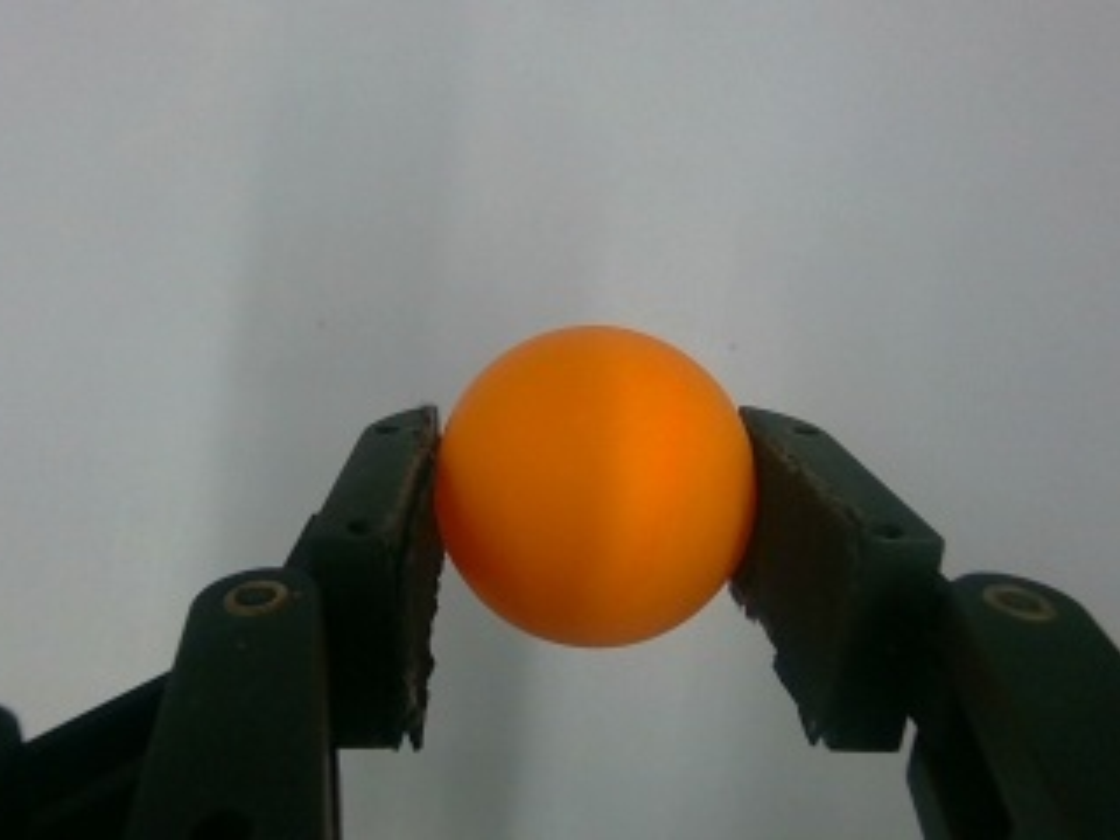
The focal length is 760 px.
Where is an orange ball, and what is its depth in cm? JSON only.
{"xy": [596, 460], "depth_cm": 7.3}
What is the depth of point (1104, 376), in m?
0.20
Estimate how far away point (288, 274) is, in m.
0.24
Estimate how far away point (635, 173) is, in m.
0.23
